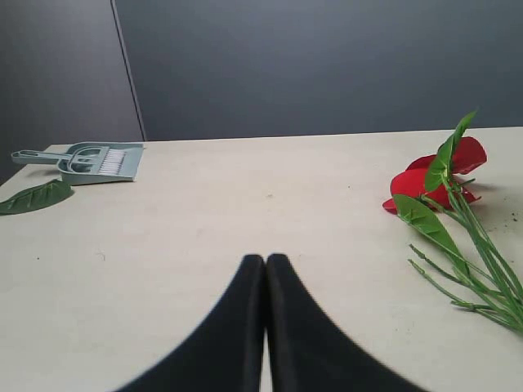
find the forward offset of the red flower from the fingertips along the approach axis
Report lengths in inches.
12.3 inches from the fingertips.
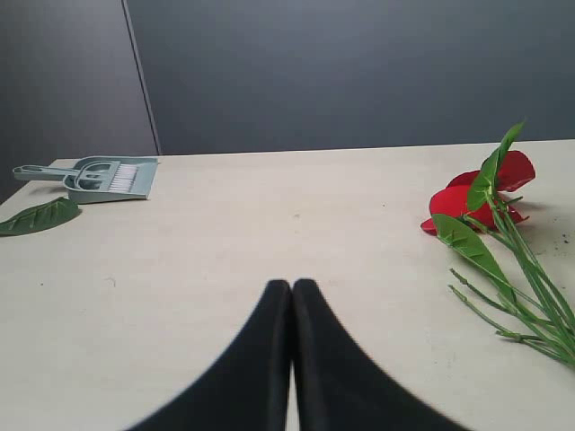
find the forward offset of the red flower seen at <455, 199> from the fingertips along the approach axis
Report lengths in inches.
13.1 inches from the fingertips.
